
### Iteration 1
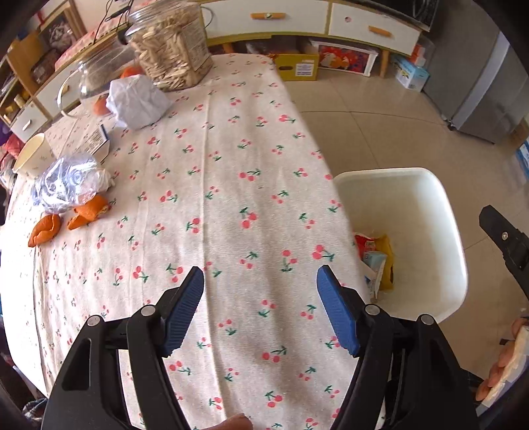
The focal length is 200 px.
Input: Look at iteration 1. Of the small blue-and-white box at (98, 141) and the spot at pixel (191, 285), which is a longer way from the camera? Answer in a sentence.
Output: Looking at the small blue-and-white box at (98, 141) and the spot at pixel (191, 285), the one further back is the small blue-and-white box at (98, 141).

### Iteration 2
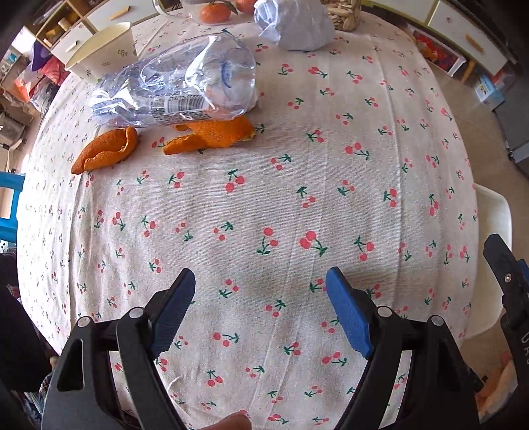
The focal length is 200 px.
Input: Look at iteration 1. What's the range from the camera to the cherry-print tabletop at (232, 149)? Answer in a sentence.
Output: The camera sees the cherry-print tabletop at (232, 149) at a depth of 0.190 metres.
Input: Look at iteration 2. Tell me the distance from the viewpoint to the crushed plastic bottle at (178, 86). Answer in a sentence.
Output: The z-distance from the camera to the crushed plastic bottle at (178, 86) is 0.086 metres.
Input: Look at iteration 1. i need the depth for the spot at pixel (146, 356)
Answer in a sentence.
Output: From where the picture was taken, the spot at pixel (146, 356) is about 0.048 metres away.
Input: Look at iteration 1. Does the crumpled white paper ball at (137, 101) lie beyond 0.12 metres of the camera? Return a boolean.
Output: true
